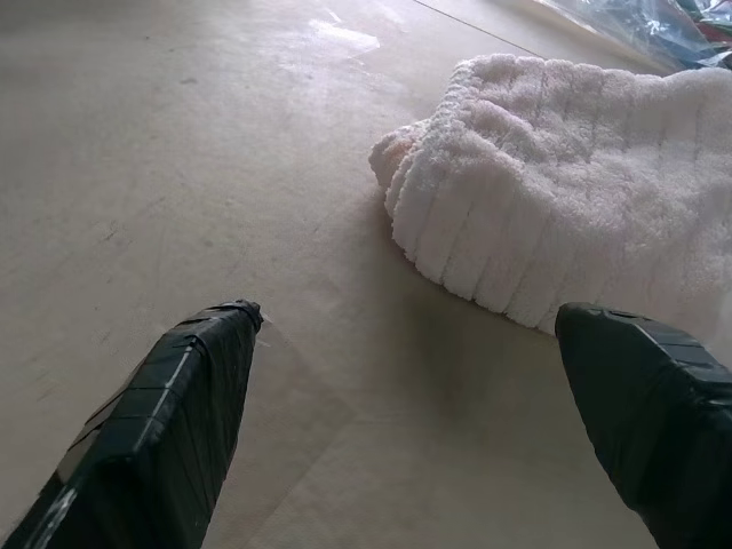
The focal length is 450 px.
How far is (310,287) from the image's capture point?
5.63 inches

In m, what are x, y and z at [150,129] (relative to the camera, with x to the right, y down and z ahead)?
(-0.081, -0.056, 0.176)

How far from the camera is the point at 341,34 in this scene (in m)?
0.265

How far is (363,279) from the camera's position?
14.9 centimetres

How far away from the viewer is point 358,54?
0.253 meters

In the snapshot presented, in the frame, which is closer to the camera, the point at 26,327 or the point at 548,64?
the point at 26,327

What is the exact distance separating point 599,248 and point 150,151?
6.16 inches

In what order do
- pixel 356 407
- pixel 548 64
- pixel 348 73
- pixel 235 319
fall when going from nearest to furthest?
pixel 235 319
pixel 356 407
pixel 548 64
pixel 348 73

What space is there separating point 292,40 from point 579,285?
0.203 metres

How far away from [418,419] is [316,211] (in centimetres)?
8.2

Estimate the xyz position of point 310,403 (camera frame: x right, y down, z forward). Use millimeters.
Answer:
(-13, 35, 120)

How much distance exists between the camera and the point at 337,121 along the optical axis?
8.13 inches

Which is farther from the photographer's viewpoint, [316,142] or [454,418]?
[316,142]

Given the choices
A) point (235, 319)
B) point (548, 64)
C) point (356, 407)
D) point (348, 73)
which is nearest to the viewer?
point (235, 319)

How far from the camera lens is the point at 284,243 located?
15.2cm

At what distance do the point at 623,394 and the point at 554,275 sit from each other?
0.059m

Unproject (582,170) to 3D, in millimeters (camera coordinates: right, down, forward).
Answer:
(71, -32, 141)

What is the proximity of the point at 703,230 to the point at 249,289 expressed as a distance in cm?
13.8

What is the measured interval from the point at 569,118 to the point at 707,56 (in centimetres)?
29.1

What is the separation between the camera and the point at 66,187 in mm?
149

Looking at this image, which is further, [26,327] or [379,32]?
[379,32]

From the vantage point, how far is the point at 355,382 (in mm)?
126

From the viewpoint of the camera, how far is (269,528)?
102mm
